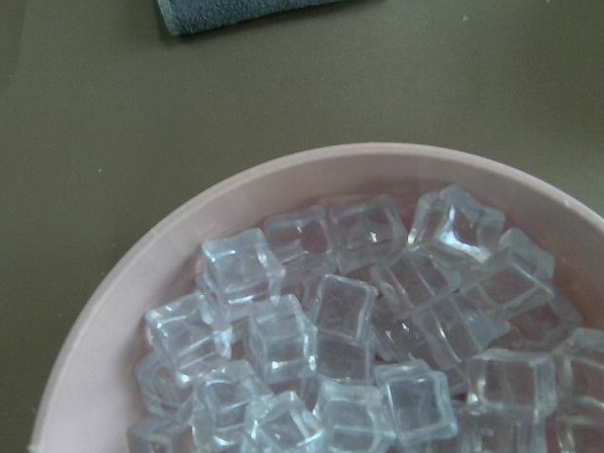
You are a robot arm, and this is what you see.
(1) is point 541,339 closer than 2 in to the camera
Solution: No
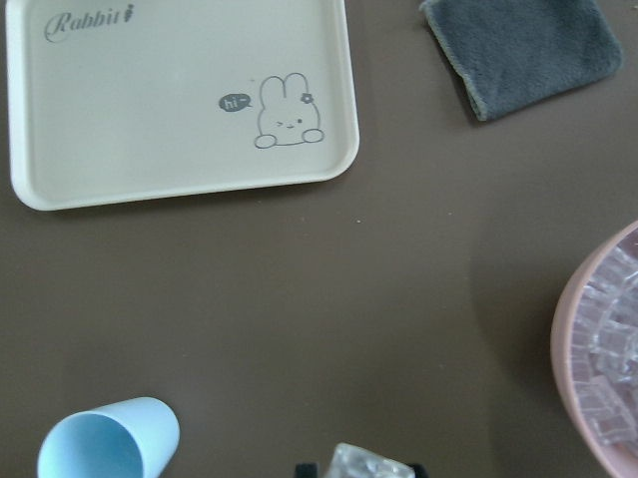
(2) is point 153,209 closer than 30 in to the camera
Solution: Yes
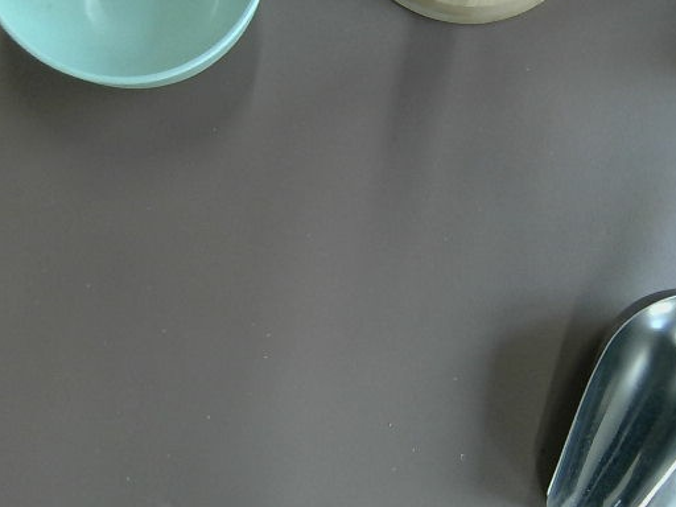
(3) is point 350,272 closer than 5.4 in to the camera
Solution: No
